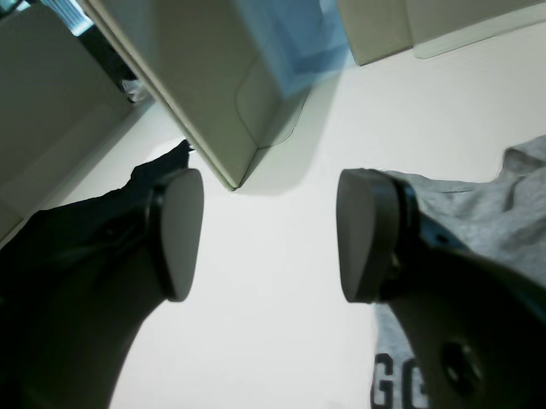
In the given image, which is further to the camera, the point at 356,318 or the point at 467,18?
the point at 467,18

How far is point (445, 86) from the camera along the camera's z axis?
0.396 meters

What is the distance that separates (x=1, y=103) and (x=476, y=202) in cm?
114.6

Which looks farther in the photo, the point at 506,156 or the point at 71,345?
the point at 506,156

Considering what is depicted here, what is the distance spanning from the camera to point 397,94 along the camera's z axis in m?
0.438

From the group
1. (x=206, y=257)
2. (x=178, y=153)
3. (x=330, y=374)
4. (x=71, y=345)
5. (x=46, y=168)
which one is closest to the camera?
(x=71, y=345)

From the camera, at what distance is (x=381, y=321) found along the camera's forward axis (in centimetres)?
20.8

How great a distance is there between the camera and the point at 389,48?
1.722 ft

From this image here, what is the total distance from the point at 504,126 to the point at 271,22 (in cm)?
49.8

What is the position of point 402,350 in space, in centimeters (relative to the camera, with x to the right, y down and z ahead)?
(7.9, 8.9, 18.4)

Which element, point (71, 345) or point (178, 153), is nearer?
point (71, 345)

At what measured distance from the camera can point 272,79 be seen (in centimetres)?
59.9

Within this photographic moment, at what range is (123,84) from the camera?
113.7cm

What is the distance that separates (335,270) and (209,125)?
276 millimetres

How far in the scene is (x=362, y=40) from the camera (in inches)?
21.01

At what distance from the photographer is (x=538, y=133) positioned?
0.903 feet

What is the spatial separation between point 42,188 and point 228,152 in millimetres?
784

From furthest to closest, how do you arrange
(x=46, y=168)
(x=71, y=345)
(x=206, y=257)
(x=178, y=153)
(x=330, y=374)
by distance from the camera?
1. (x=46, y=168)
2. (x=178, y=153)
3. (x=206, y=257)
4. (x=330, y=374)
5. (x=71, y=345)

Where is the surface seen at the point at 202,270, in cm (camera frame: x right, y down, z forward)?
(-8.9, 8.4, 39.1)

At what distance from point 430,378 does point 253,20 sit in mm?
638

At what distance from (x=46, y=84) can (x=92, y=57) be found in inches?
7.29

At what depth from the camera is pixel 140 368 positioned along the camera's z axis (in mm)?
331

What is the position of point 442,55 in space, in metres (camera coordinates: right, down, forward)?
(0.251, -0.221, 0.449)
